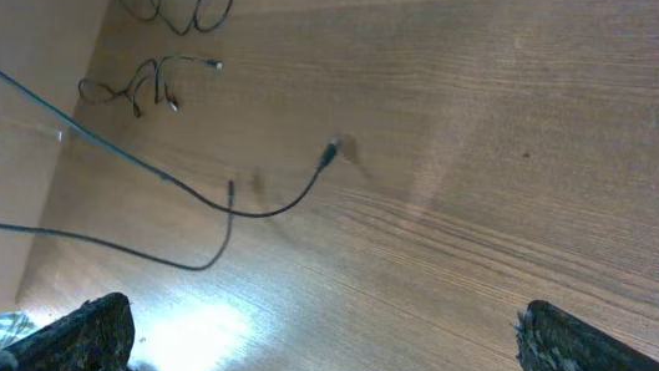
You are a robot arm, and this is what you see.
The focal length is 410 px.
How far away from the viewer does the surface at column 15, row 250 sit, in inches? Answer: ~34.2 in.
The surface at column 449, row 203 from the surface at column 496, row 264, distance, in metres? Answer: ~0.073 m.
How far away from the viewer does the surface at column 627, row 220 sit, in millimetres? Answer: ~326 mm.
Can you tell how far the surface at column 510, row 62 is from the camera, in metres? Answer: ~0.399 m.
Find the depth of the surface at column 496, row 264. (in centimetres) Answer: ~37.4 cm.
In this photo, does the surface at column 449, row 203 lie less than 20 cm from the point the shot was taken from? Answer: No.
